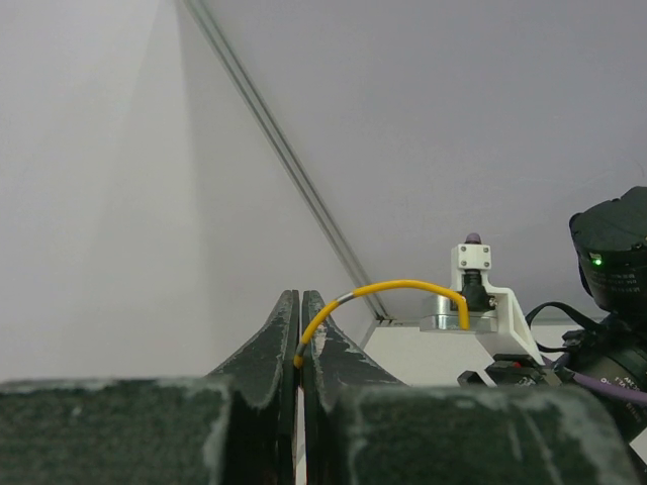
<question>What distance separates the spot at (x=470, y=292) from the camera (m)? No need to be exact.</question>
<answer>The camera is 0.27 metres from the spot at (x=470, y=292).</answer>
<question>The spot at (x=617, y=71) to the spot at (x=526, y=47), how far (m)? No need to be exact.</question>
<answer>They're about 0.13 metres apart.</answer>
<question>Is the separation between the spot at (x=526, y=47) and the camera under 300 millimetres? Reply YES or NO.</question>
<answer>NO</answer>
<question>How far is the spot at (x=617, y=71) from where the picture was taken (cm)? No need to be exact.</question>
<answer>The spot at (x=617, y=71) sits about 62 centimetres away.</answer>
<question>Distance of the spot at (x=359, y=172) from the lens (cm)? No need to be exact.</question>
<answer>94 centimetres, roughly.</answer>
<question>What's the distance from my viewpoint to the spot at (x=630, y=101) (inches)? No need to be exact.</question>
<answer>I'd say 25 inches.</answer>
